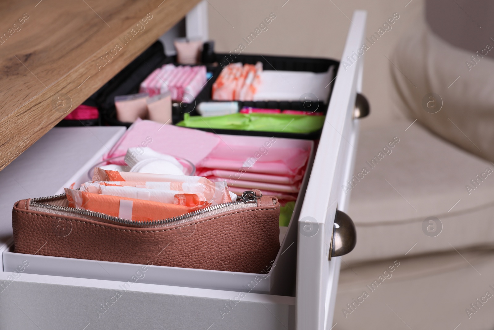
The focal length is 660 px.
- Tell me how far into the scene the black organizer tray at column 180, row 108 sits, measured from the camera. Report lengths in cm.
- 73.8 centimeters
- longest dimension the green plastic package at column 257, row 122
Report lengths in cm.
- 15.7 centimeters
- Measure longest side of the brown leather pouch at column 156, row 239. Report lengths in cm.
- 19.3 centimeters
